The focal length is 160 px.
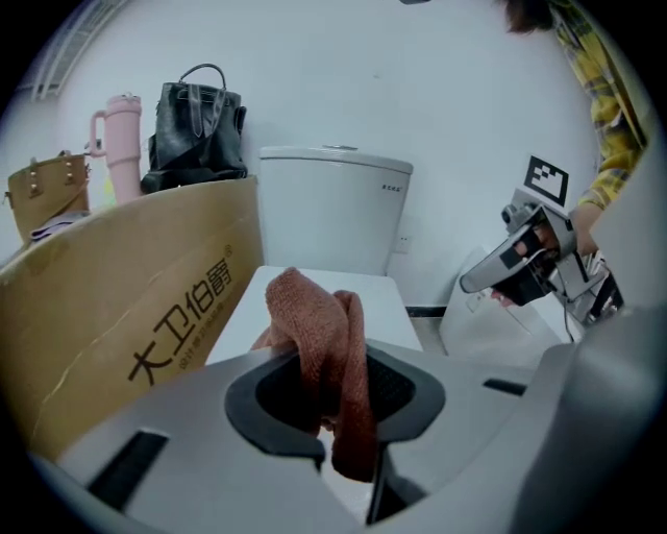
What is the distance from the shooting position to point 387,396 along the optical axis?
0.210 ft

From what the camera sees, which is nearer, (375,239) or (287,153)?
(287,153)

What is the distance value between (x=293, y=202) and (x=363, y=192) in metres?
0.161

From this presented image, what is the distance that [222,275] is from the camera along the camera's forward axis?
360 millimetres

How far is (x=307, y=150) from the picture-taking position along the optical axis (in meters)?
0.286

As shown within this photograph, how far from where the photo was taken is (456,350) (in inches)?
23.08

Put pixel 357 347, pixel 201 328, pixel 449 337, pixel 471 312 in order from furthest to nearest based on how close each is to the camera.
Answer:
pixel 449 337 > pixel 471 312 > pixel 201 328 > pixel 357 347

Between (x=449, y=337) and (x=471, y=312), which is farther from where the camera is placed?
(x=449, y=337)

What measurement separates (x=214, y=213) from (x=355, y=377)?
0.413 metres

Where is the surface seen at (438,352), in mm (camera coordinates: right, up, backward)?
(545, -453, -668)

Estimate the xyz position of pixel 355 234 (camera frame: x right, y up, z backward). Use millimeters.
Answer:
(55, 77, -381)

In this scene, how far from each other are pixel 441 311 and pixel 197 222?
46.03 inches

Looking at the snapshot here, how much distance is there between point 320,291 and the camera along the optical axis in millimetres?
95

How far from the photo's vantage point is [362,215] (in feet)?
1.175

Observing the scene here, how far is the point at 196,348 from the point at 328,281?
1.106 ft

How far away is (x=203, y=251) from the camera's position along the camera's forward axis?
28.8 centimetres

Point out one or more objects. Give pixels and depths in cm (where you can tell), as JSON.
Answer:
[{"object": "printed cardboard box", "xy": [125, 304]}, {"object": "rust-red cloth", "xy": [312, 323], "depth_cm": 7.9}, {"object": "white toilet lid", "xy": [379, 308], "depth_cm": 31.9}, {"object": "black bag", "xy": [198, 129]}, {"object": "tank", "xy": [335, 208], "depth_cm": 35.0}, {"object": "pink bottle", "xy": [123, 145]}]

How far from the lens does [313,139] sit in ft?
1.417
